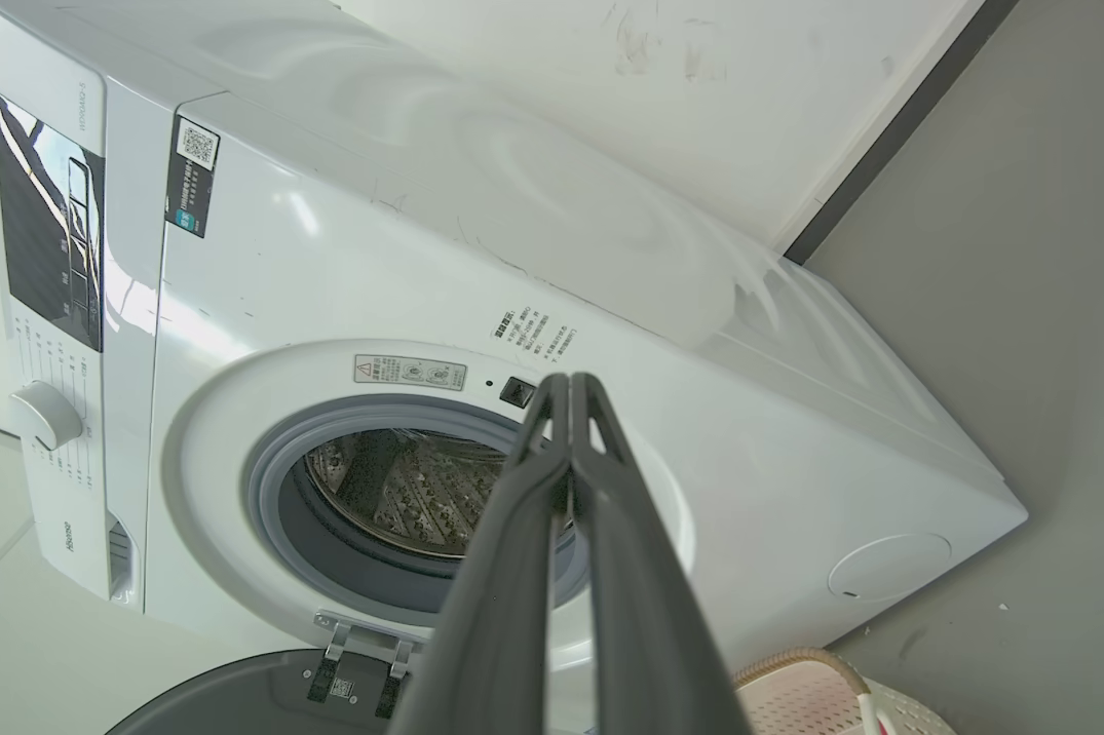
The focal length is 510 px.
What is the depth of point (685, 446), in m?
0.389
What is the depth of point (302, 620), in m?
0.583
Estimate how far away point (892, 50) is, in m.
0.755
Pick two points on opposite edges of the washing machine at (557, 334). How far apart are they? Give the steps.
Physical span ≈ 91.4 cm
Edges: (9, 334), (875, 334)
Span in the image = 875 - 9 = 866 px
